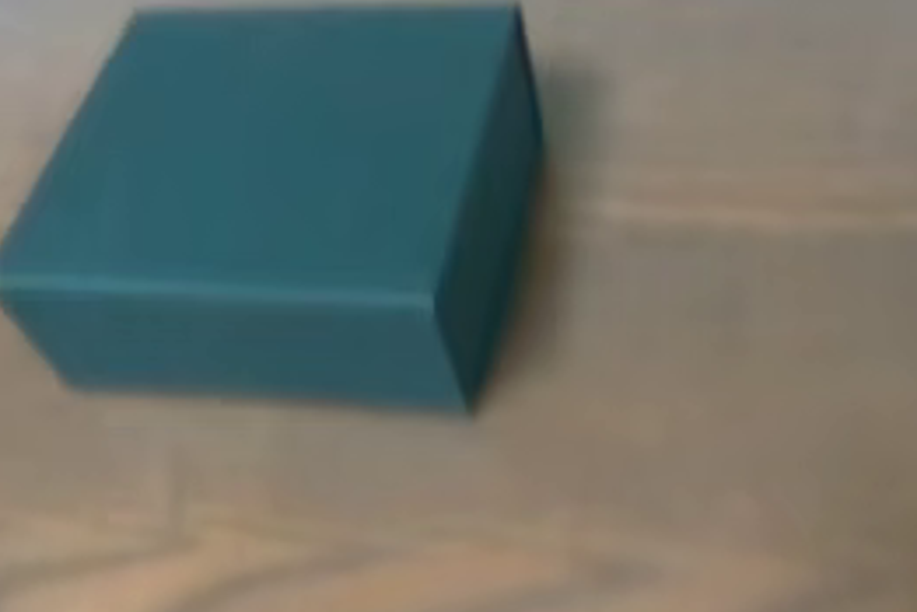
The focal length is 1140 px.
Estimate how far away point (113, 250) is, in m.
0.473
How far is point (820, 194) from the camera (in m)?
0.546
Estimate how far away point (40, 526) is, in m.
0.503
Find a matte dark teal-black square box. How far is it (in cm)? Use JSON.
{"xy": [264, 246], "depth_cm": 46.2}
